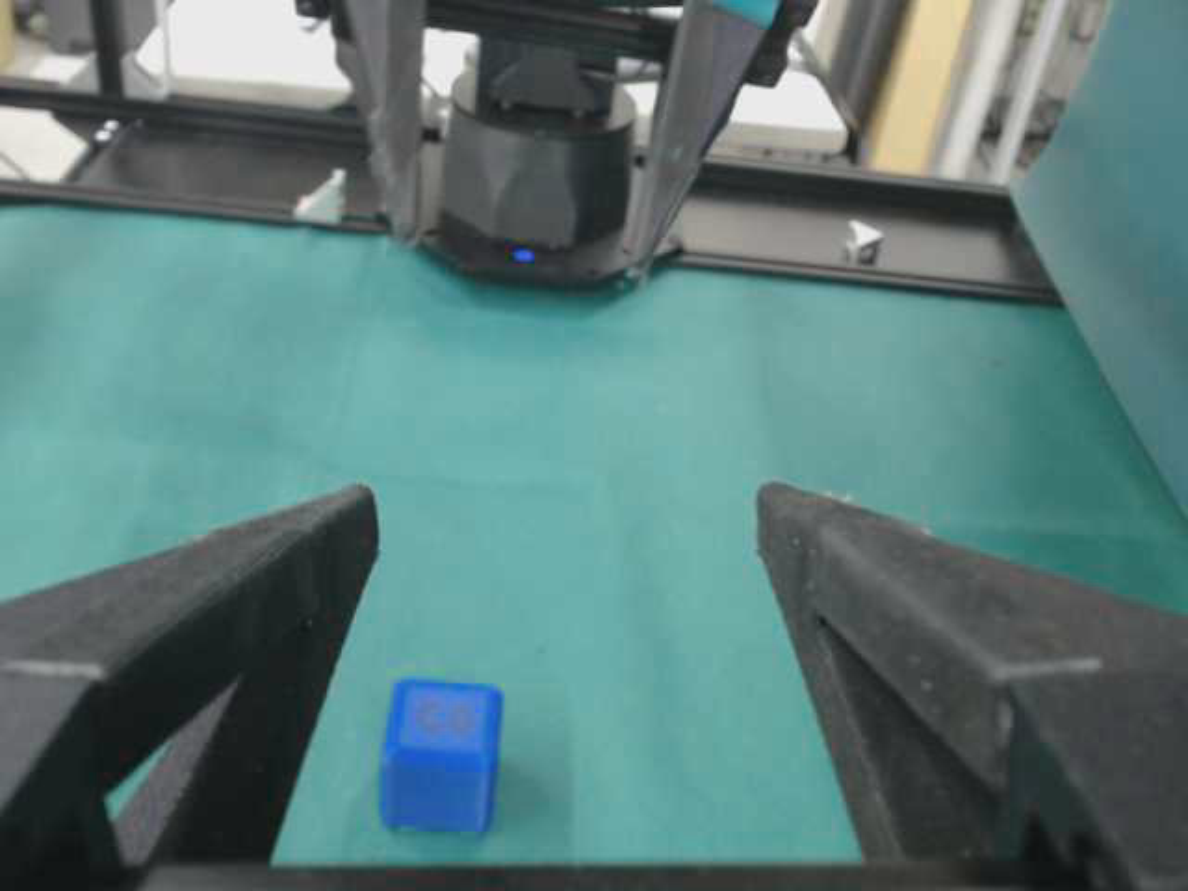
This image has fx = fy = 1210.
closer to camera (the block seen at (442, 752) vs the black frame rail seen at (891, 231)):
the block
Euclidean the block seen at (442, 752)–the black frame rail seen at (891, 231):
23 in
